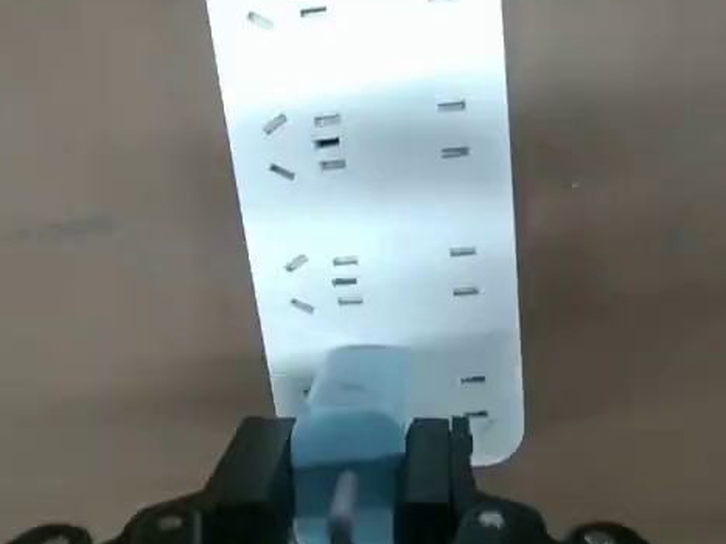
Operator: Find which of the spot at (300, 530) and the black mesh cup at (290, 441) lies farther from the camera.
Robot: No black mesh cup in view, so I can't say.
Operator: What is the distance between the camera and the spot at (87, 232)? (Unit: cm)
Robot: It's 21.0 cm away.
